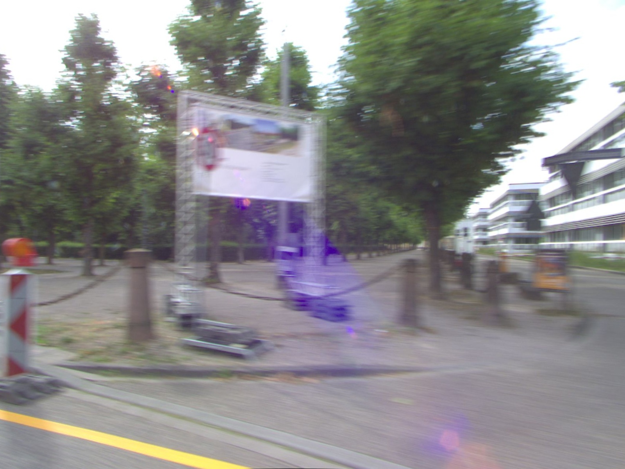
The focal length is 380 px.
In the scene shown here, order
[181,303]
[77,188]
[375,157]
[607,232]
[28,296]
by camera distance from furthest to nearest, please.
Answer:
1. [607,232]
2. [77,188]
3. [375,157]
4. [181,303]
5. [28,296]

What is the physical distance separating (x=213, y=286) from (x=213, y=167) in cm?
748

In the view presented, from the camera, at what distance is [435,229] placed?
32.2 feet

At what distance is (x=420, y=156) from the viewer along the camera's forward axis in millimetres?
8186

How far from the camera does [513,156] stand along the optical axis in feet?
26.4

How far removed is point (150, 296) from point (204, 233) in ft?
113

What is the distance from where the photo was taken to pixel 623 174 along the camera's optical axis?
3221 cm

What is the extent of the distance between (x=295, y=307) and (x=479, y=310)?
13.3ft

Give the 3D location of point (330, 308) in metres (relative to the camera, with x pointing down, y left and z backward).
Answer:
(1.27, -0.31, -6.88)

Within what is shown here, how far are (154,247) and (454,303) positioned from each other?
3570 centimetres

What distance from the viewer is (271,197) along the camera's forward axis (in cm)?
726

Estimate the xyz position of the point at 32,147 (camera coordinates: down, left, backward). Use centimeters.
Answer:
(-320, 1063, -1406)

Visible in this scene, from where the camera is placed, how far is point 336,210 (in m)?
24.0

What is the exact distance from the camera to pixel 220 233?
502 inches

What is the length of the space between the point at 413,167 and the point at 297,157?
2.61m

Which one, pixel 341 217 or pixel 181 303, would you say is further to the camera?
pixel 341 217

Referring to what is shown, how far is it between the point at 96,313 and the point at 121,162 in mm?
9847

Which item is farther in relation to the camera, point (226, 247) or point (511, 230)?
point (511, 230)

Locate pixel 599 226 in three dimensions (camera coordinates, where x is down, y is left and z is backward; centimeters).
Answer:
(-59, -2242, -3137)

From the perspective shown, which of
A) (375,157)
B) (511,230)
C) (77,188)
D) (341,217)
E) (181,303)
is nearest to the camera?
(181,303)

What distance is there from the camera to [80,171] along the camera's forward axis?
14835 mm

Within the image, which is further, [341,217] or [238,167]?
[341,217]

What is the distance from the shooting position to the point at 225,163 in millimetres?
6864
